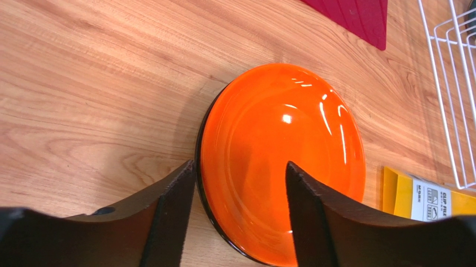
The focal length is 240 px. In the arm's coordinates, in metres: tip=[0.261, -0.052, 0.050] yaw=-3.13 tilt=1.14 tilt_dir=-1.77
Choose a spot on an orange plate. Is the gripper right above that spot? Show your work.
Orange plate: pixel (279, 156)
Where the gripper would land: (228, 168)
Error right in the picture ≈ 0.047 m
Error up in the picture ≈ 0.012 m
Picture right, in the arm's axes = (cos(yaw), sin(yaw)) = (cos(-3.13), sin(-3.13)) = (-1.000, -0.012)
Picture up, in the arm's axes = (-sin(yaw), cos(yaw)) = (0.012, -1.000)
Move = error right × picture right + error up × picture up = 0.047 × (-1.000, -0.012) + 0.012 × (0.012, -1.000) = (-0.047, -0.013) m
Target = tip + move = (0.261, -0.052) + (-0.047, -0.013) = (0.214, -0.065) m
Length of the move = √((-0.047)² + (-0.013)²) = 0.049 m
Lined up (within 0.02 m)? 0.049 ≥ 0.02, so no
